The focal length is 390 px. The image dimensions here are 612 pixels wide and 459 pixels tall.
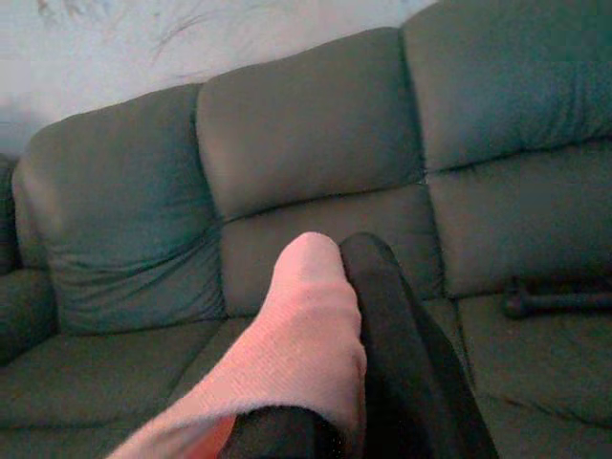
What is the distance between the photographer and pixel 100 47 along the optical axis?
1057 millimetres

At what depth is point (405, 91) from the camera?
0.756 meters

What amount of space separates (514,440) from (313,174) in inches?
22.44

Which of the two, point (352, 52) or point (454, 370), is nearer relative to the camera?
point (454, 370)

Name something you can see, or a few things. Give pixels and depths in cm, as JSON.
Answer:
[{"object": "pink garment", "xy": [306, 336], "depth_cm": 6.2}]

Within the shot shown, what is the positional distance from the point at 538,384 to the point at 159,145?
0.862 m

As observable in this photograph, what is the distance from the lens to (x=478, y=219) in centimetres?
74.4

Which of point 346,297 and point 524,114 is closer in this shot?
point 346,297

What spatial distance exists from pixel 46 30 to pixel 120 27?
0.238 m

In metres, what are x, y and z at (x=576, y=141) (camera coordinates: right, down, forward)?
(0.491, -0.156, 0.688)

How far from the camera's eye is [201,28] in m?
0.972

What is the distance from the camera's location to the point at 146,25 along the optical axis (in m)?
1.002

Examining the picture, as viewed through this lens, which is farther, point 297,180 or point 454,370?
point 297,180

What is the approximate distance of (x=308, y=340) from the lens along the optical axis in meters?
0.061

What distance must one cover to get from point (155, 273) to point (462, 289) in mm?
688

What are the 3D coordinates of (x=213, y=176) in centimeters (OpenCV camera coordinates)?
(-21.0, -11.8, 89.1)

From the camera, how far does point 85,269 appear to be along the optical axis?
0.937 metres

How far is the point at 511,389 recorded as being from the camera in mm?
520
